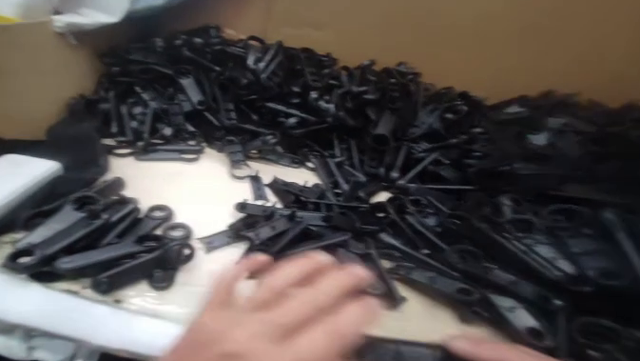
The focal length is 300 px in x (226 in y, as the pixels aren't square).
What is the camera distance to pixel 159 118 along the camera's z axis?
0.436 metres

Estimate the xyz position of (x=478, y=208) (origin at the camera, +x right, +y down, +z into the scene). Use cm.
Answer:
(16.8, 4.6, 38.7)

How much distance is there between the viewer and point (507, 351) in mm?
166

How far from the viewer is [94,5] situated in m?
0.396

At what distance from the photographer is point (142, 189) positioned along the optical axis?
335 millimetres

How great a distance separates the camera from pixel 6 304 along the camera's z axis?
15.3 cm

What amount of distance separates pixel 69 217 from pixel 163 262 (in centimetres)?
10.7

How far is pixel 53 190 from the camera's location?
25.8 cm

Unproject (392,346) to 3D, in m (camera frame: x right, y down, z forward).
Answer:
(0.043, 0.134, 0.182)

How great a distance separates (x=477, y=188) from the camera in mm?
454

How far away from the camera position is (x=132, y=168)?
36.9 cm

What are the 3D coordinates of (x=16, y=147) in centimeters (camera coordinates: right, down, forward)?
(-39.7, -6.3, 31.5)

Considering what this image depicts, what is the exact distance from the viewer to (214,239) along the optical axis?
11.61 inches
